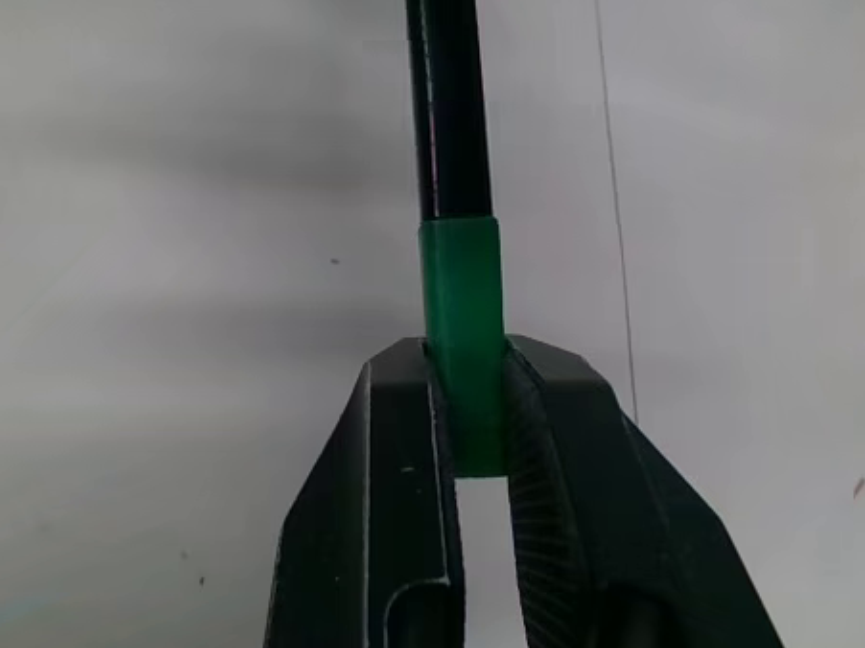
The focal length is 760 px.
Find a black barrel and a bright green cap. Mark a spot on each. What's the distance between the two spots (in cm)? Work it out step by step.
Black barrel: at (444, 69), depth: about 9.9 cm
Bright green cap: at (461, 307), depth: about 9.3 cm
Difference across the image: about 3.1 cm
Depth difference = 9.9 - 9.3 = 0.6 cm
Distance = sqrt(difference across the image^2 + depth difference^2) = sqrt(3.1^2 + 0.6^2) = 3.2 cm
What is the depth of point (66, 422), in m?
0.174
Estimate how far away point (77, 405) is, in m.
0.175
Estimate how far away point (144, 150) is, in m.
0.194
